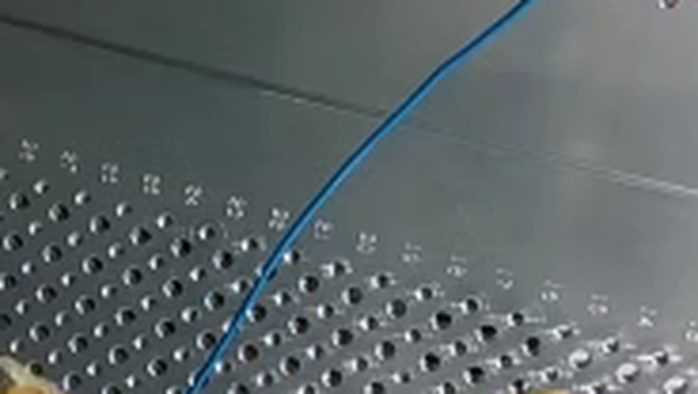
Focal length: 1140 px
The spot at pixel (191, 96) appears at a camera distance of 49 cm.
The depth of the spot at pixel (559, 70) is 46 cm.
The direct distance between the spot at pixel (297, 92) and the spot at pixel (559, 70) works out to 11 cm.
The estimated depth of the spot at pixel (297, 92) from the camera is 48 cm.
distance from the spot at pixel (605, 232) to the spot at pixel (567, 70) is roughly 7 cm
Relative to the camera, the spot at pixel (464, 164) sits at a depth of 48 cm.
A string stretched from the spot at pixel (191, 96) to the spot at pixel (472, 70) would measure 12 cm.
